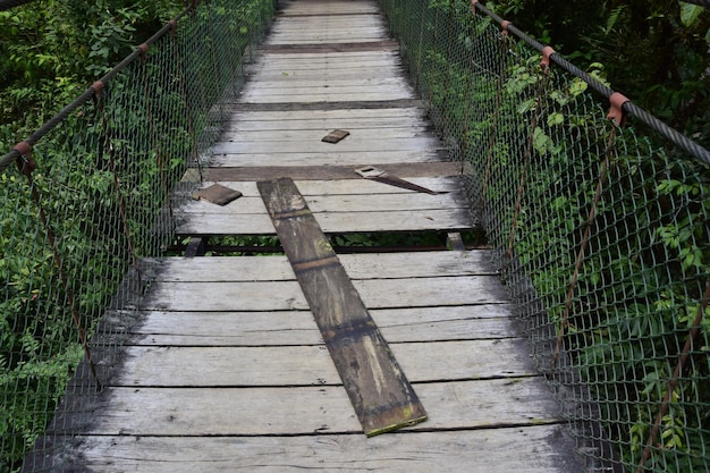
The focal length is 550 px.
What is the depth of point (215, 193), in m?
3.734
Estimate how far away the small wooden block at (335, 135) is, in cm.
473.0
